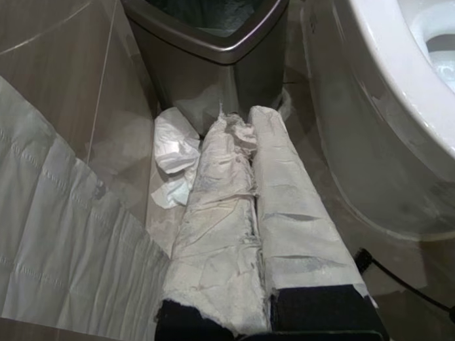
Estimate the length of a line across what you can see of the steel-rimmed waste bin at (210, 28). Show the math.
Physical span ~ 24.3 cm
Endpoints: (141, 54), (288, 0)
Span in the image = sqrt((288 - 141)**2 + (54 - 0)**2) = 157 px
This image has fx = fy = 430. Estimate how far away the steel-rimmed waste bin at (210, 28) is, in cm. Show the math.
Depth = focal length * physical span / span in the image = 430 * 24.3 / 157 = 66.6 cm
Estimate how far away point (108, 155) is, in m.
0.61
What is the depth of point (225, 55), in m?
0.57
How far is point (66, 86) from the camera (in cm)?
48.6
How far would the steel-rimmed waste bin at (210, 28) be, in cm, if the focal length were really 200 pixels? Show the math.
Depth = focal length * physical span / span in the image = 200 * 24.3 / 157 = 31.0 cm
